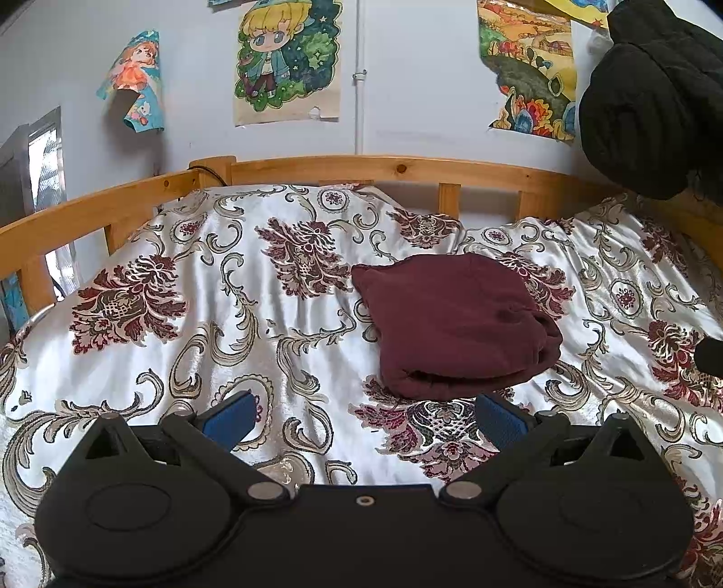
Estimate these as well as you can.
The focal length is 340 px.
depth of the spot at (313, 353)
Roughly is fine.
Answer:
37 centimetres
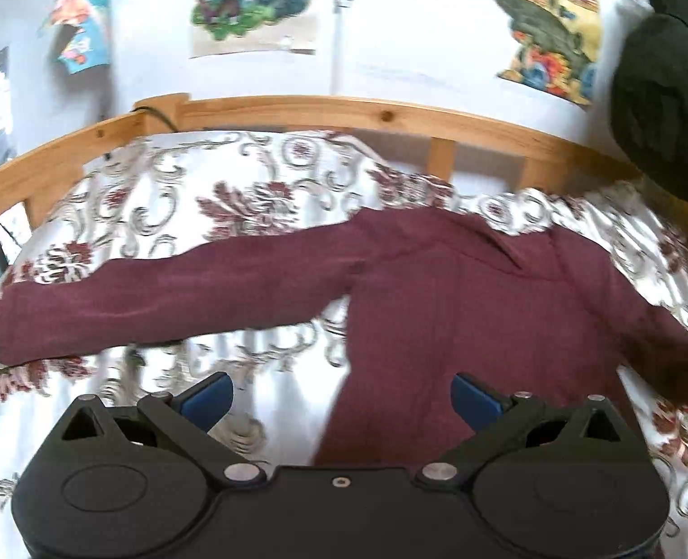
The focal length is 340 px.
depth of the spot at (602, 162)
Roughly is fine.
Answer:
51 centimetres
